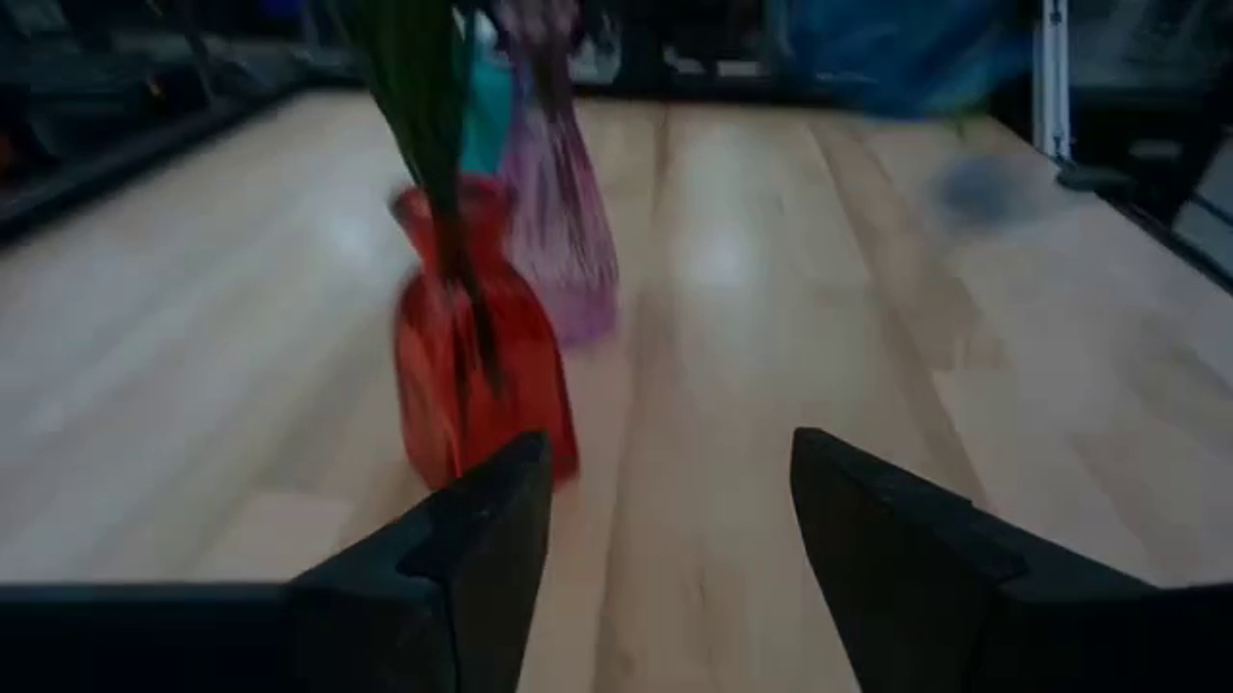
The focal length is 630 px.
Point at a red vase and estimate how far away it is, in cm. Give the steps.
Location: (472, 397)
Opposite edges: (395, 349), (547, 322)
Span in pixels = √((547 - 395)² + (349 - 322)²) = 154 px
Actual span ≈ 5.2 cm
Distance from the camera = focal length × actual span / span in pixels = 630 × 5.2 / 154 = 21.3 cm
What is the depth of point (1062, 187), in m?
0.487
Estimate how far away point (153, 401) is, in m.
0.273
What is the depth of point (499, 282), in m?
0.191
